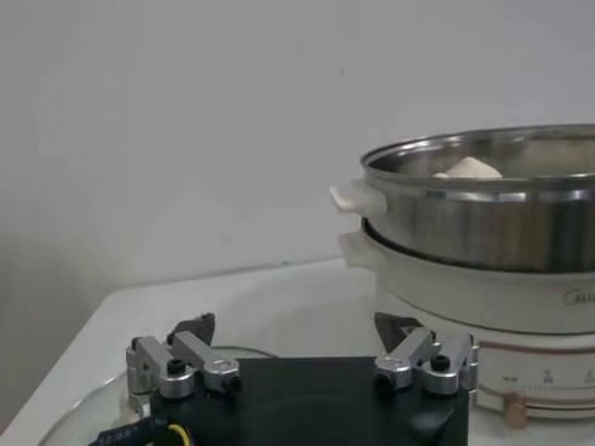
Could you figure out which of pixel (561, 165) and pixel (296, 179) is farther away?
Pixel (296, 179).
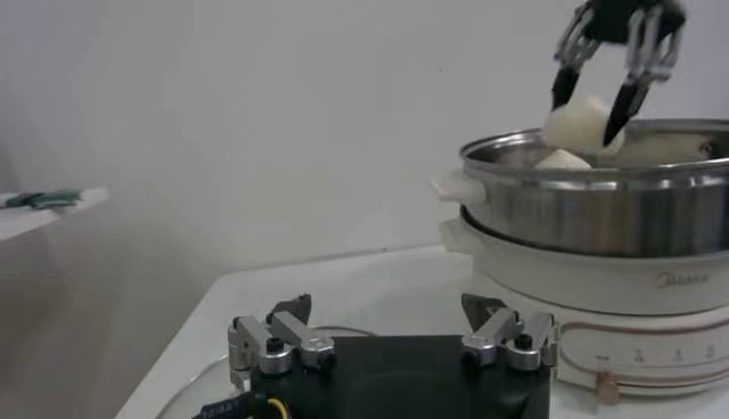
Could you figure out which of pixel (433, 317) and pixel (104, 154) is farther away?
Pixel (104, 154).
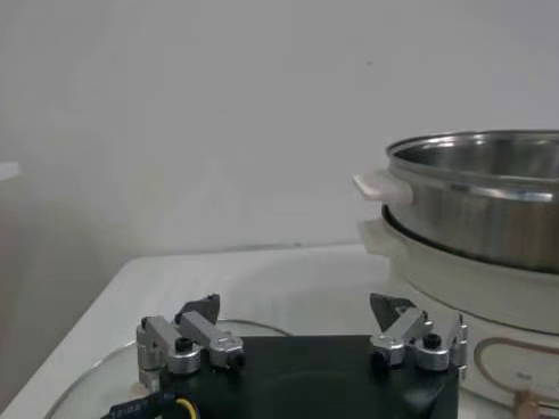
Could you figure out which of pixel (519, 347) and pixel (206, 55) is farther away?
Pixel (206, 55).
